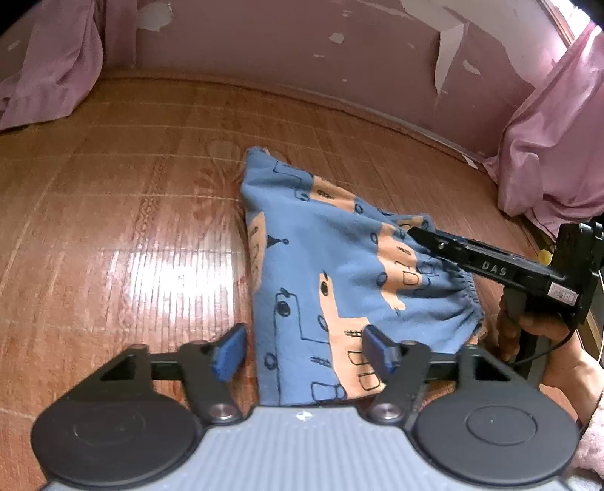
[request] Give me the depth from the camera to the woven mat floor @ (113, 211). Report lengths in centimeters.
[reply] Roughly 18.3cm.
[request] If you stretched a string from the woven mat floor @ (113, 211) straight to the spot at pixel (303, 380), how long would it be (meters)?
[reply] ~0.190m
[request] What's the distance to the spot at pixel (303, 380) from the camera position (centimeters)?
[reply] The depth is 12.5cm.
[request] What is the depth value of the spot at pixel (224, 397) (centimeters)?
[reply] That's 6.5cm.
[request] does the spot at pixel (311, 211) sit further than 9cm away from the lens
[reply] Yes
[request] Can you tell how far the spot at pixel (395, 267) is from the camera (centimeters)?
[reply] 20.4cm, roughly.
